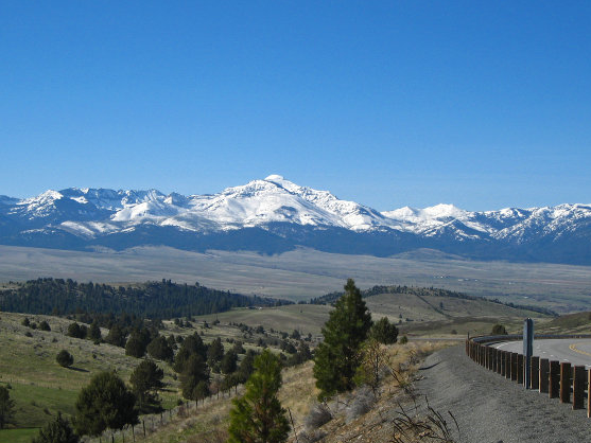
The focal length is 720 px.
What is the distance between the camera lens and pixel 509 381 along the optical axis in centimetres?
2059

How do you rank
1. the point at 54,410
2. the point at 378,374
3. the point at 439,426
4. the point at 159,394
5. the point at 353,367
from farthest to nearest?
the point at 159,394 → the point at 54,410 → the point at 353,367 → the point at 378,374 → the point at 439,426

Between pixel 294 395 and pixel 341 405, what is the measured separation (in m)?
13.3

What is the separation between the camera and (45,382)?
216 feet

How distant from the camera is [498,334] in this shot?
205ft

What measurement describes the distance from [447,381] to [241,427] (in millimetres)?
7337

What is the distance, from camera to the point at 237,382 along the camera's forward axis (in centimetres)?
6582

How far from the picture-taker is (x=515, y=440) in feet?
36.0

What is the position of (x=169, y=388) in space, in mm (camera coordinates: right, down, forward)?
(-13218, 17521, 75560)

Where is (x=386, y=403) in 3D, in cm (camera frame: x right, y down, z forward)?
(273, 545, 2157)

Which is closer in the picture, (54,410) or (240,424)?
(240,424)

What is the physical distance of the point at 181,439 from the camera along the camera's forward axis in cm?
3501

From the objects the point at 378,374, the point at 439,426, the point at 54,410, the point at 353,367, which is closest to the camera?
the point at 439,426

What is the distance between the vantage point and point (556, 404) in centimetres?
1453

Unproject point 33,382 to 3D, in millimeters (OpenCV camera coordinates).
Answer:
(-23743, 14586, 65422)

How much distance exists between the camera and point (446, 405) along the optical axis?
17.8 m

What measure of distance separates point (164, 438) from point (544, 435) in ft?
93.7

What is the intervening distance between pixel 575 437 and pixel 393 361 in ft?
78.7

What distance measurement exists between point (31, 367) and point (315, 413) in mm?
53069

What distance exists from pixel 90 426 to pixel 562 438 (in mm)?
40747

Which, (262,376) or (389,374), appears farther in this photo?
(389,374)

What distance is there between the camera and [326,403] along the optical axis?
28.4 meters

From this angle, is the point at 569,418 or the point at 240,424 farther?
the point at 240,424
